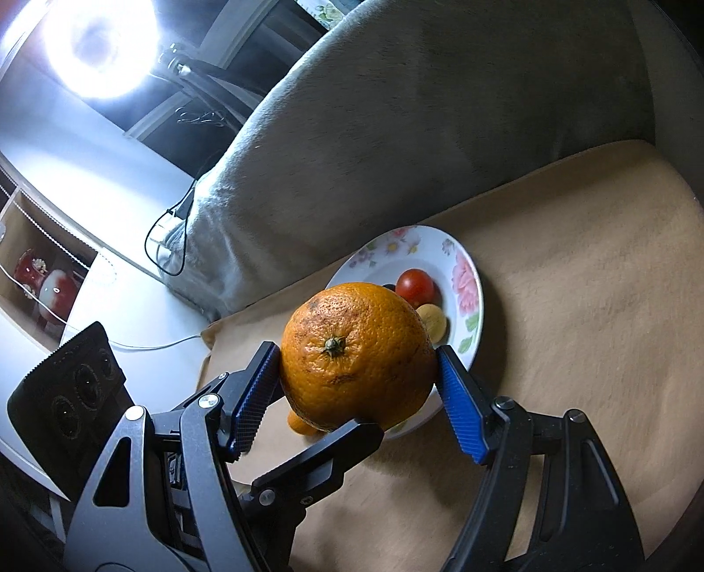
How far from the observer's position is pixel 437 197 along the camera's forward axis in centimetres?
21.7

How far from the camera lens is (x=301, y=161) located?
0.207m

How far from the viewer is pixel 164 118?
639 mm

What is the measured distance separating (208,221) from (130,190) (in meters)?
0.496

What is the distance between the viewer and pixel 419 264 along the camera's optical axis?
0.716 ft

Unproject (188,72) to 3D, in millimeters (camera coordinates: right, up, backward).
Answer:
(-221, 275, -231)

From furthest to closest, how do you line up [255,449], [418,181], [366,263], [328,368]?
[255,449] > [366,263] > [418,181] > [328,368]

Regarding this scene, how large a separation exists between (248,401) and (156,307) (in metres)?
0.633

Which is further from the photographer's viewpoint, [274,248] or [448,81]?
[274,248]

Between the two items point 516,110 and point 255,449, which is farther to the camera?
point 255,449

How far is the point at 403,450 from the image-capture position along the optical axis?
0.524ft

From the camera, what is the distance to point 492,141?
0.525 feet

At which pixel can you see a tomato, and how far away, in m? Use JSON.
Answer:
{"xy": [415, 286], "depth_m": 0.194}

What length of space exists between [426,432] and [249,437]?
128mm

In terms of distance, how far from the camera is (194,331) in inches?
23.09

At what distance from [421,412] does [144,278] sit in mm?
671

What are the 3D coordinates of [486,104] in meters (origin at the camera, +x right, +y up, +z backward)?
(0.088, 0.115, -0.138)

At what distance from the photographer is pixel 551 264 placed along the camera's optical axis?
143mm
